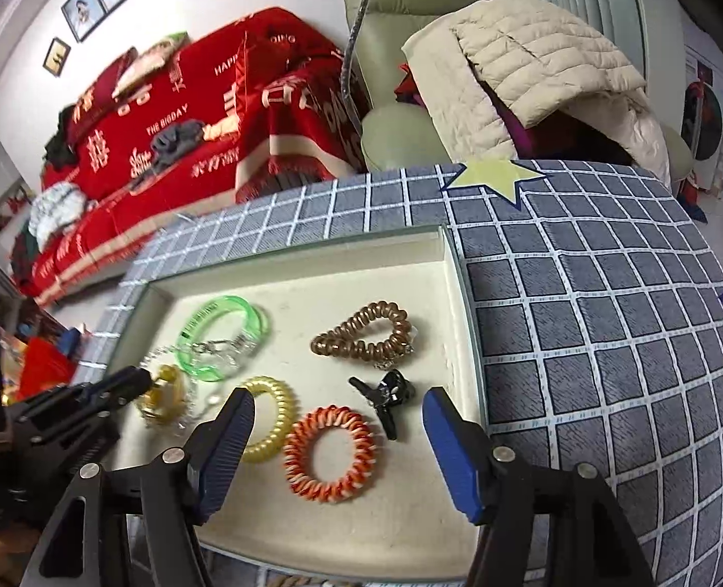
Measure the straight-line distance from the point at (x=199, y=132) to the point at (x=526, y=319). Measure in millimeters. Number only.
1442

how far away is the point at (x=183, y=363) from the camera in this shot
Measure in millimeters. Number only.
212

Camera-to-point at (x=199, y=132) range, in millimeters? Number only.
1114

Range to the point at (x=526, y=319), in millimeters? Number only.
188

what depth is the point at (x=418, y=374) at
Measure in millimeters. Number only.
181

Find which of the point at (x=319, y=538) and the point at (x=256, y=555) lies farther from the camera.
point at (x=319, y=538)

How far would I have to move to get from the point at (x=183, y=363) to the point at (x=319, y=538) in a straight line, in millimeters? Number only.
165

Depth of the point at (x=297, y=95) from the viewer, in millimeters? Number only.
685

